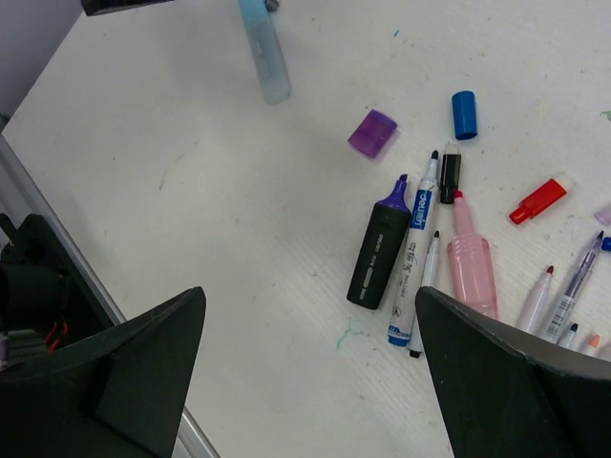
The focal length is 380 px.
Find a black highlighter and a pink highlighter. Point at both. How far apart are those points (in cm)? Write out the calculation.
Black highlighter: pixel (391, 215), depth ≈ 26.1 cm
Pink highlighter: pixel (472, 272), depth ≈ 24.0 cm
Difference across the image ≈ 6.1 cm
Depth difference = 26.1 - 24.0 = 2.1 cm
Distance = √(difference across the image² + depth difference²) = √(6.1² + 2.1²) = 6.5 cm
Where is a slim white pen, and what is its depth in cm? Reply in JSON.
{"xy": [430, 276], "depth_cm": 25.6}
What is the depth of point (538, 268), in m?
0.239
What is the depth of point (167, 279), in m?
0.345
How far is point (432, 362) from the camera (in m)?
0.129
